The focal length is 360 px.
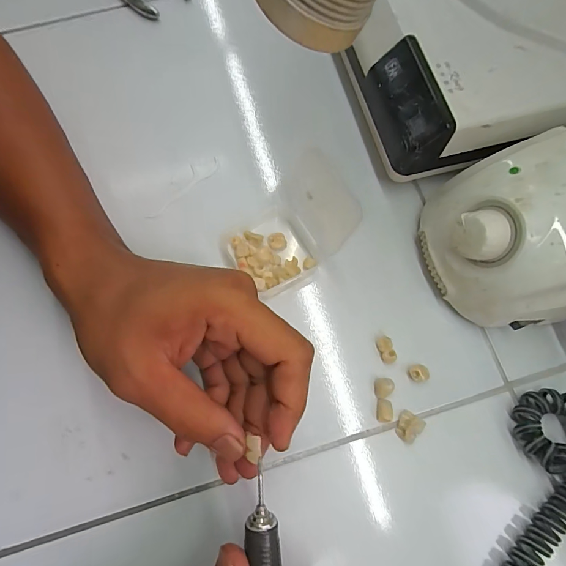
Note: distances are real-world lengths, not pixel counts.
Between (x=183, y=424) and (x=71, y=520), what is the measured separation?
11.4 centimetres

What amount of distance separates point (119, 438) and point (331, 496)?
137mm

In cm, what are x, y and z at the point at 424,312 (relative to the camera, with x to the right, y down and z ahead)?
(9.8, 2.0, 25.2)

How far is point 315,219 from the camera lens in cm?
24.0

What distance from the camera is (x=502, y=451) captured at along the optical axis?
22.8cm

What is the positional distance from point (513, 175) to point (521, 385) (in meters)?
0.13

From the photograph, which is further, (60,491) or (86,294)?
(60,491)

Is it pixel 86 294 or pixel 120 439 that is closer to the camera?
pixel 86 294

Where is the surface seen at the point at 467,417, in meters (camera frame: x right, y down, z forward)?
(0.118, 0.087, 0.234)

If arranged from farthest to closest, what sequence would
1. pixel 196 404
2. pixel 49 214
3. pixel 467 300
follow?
pixel 467 300 > pixel 49 214 > pixel 196 404

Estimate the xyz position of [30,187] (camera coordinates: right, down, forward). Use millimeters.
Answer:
(-142, -54, 205)

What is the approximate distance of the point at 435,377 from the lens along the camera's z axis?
0.24 meters

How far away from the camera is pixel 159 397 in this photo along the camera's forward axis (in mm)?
175

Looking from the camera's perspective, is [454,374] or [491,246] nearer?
[491,246]

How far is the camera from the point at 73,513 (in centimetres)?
21.9

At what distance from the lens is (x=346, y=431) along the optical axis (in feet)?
0.76

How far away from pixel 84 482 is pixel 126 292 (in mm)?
132

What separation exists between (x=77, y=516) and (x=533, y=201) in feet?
1.04

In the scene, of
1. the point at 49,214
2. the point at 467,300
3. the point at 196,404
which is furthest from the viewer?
the point at 467,300

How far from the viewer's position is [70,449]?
23.0 centimetres

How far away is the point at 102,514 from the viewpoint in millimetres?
219

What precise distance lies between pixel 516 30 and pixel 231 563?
1.111 ft

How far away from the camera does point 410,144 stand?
0.23 metres
